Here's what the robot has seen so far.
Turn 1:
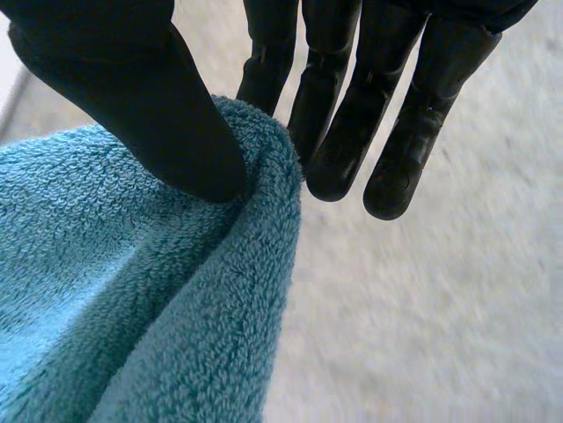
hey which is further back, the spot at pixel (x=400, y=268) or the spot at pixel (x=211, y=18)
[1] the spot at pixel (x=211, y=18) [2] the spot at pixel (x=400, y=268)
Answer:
1
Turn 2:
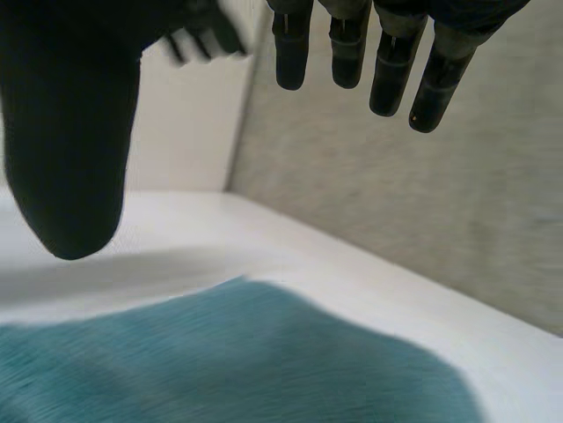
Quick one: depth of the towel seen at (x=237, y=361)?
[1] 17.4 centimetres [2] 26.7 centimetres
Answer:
2
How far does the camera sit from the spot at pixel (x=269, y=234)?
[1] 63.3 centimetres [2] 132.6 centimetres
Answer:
1
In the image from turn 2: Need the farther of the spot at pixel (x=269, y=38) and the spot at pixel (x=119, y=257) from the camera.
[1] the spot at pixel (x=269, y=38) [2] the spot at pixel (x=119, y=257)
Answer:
1
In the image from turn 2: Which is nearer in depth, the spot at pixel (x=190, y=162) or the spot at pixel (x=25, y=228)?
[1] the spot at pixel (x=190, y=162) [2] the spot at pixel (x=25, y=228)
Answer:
2
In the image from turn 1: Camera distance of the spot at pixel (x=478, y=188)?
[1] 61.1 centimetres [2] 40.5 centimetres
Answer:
1
